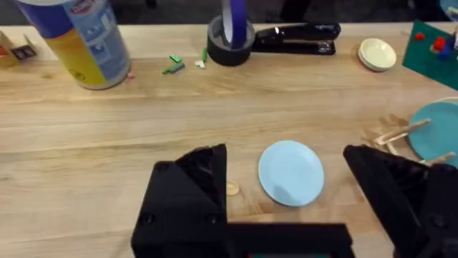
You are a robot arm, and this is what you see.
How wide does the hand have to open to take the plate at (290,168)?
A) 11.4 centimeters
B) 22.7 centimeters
A
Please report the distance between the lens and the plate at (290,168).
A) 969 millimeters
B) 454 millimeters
B
